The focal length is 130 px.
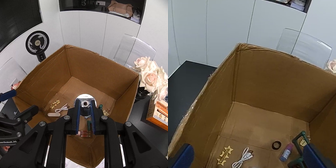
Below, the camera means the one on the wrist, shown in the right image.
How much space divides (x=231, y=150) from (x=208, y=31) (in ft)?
3.890

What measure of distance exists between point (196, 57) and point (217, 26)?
491 mm

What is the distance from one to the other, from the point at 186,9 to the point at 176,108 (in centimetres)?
113.0

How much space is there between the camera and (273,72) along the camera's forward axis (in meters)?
0.318

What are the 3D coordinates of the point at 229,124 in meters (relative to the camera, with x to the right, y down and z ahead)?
(-0.065, 0.118, 0.359)

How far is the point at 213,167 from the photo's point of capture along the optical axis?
0.261m

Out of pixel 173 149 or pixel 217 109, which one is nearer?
pixel 173 149

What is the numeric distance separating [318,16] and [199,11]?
1.050 m

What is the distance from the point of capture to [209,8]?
1.011m

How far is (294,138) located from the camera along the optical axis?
0.336 meters

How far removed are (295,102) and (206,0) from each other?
45.51 inches

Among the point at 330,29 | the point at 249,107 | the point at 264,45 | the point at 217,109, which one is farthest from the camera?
the point at 264,45

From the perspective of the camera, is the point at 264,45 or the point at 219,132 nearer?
the point at 219,132

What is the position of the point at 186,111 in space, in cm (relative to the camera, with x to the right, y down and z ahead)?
(-21.7, 8.3, 38.2)

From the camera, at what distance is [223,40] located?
122.9 centimetres

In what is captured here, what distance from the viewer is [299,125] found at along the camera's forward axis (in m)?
0.399

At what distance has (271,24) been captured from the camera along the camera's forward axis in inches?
40.81

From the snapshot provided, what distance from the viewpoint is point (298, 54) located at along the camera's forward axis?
1121 mm

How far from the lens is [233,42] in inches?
47.96

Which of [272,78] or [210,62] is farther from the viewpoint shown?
[210,62]

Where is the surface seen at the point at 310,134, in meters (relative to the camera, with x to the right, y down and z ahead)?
(0.197, 0.159, 0.375)

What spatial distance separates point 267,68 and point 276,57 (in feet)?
0.121

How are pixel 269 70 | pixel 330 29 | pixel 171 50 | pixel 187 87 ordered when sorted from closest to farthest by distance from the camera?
pixel 269 70 < pixel 187 87 < pixel 330 29 < pixel 171 50
